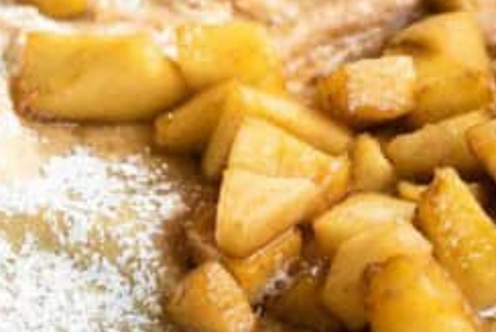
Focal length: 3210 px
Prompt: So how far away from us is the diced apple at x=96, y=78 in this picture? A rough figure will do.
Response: Around 57 centimetres.

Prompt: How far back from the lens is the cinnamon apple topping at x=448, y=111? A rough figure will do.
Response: About 57 centimetres from the camera.

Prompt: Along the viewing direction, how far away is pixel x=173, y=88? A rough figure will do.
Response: 58 centimetres.

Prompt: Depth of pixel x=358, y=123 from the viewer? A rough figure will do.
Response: Roughly 57 centimetres from the viewpoint.

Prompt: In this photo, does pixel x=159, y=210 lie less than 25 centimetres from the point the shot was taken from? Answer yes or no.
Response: No.

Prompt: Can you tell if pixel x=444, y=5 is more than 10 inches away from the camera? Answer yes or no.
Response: Yes.

